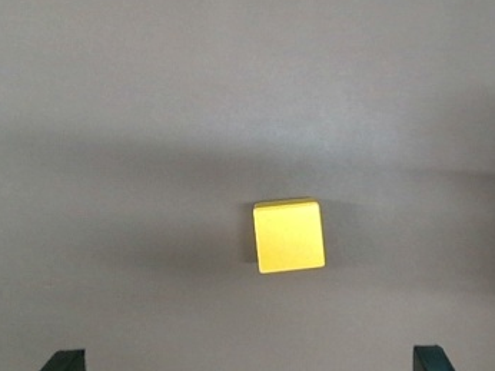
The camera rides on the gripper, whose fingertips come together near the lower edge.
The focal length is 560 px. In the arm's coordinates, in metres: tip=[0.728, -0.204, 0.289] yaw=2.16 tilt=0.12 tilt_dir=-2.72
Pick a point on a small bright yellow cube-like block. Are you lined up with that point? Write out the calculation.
Small bright yellow cube-like block: pixel (288, 225)
Where the gripper would land: (262, 237)
Gap right in the image ≈ 0.019 m
Gap up in the image ≈ 0.008 m
Image right, in the arm's axes = (cos(yaw), sin(yaw)) = (cos(2.16), sin(2.16)) = (-0.556, 0.831)
Image up, in the arm's axes = (-sin(yaw), cos(yaw)) = (-0.831, -0.556)
Move = gap right × image right + gap up × image up = 0.019 × (-0.556, 0.831) + 0.008 × (-0.831, -0.556) = (-0.017, 0.011) m
New position = tip + move = (0.728, -0.204) + (-0.017, 0.011) = (0.711, -0.193) m
Distance to move = √((-0.017)² + 0.011²) = 0.02025 m
Lined up (within 0.02 m)? 0.02025 ≥ 0.02, so no
